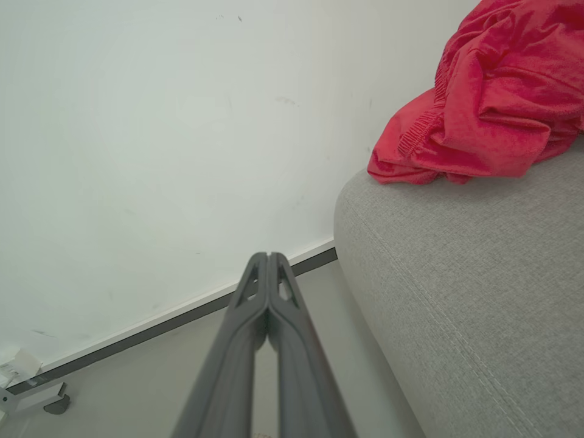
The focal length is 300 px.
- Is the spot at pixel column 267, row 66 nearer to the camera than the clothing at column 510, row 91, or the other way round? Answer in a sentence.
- From the camera's viewpoint, the closer of the clothing at column 510, row 91 and the spot at pixel column 267, row 66 is the clothing at column 510, row 91.
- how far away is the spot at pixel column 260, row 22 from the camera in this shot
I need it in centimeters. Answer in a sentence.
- The spot at pixel column 260, row 22 has a depth from the camera of 55.8 centimeters.
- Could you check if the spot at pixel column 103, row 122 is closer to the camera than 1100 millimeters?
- yes
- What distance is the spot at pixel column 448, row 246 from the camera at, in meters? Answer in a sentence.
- In this image, the depth of the spot at pixel column 448, row 246 is roughly 0.270 meters.
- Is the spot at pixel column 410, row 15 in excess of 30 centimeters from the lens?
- yes
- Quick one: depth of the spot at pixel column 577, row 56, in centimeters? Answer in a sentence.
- The camera is separated from the spot at pixel column 577, row 56 by 23.2 centimeters.
